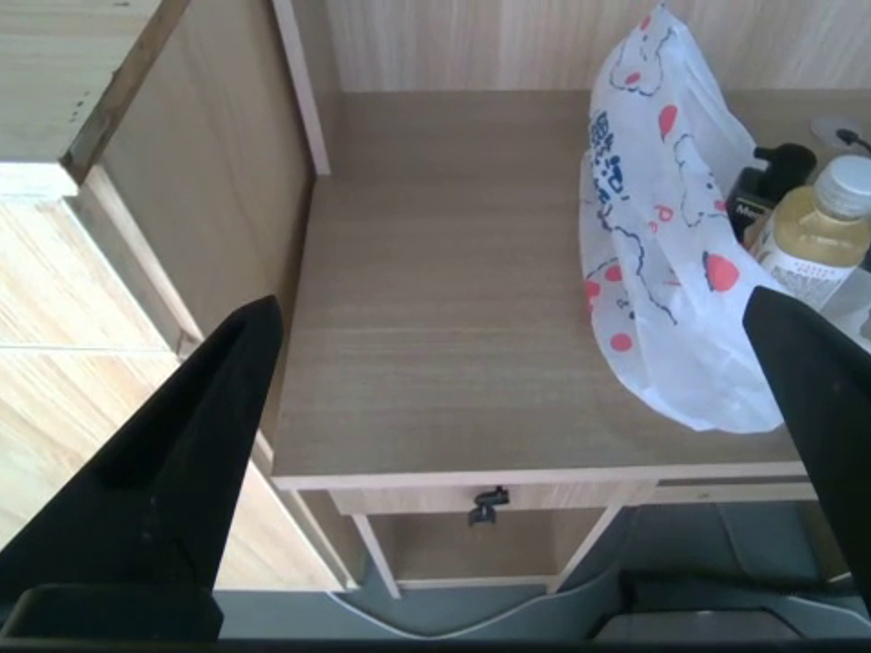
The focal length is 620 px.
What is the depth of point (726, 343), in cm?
42.0
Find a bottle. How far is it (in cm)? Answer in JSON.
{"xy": [815, 234], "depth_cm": 39.8}
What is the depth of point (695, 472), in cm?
46.2
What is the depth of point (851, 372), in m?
0.097
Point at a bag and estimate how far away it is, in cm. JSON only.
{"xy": [675, 274], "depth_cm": 43.3}
